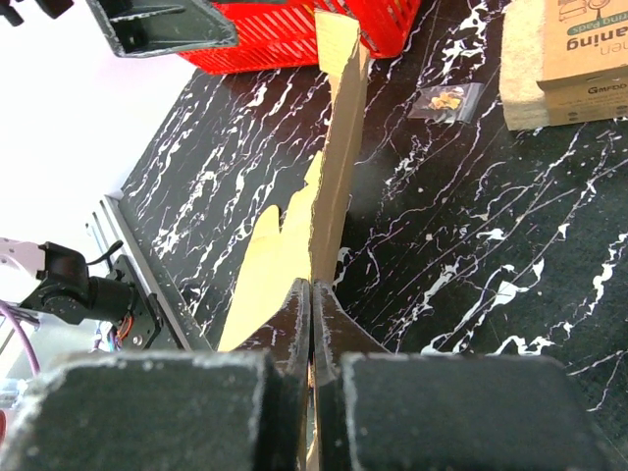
Q1. Which half, bottom or top, does the small plastic bag at (447,103) occupy after the frame is given a three-quarter turn anticlockwise?
A1. bottom

Q2. A hand reaching in from which edge of the photo is more likely to knock the small printed cardboard box at (583,83), left or right?
A2. right

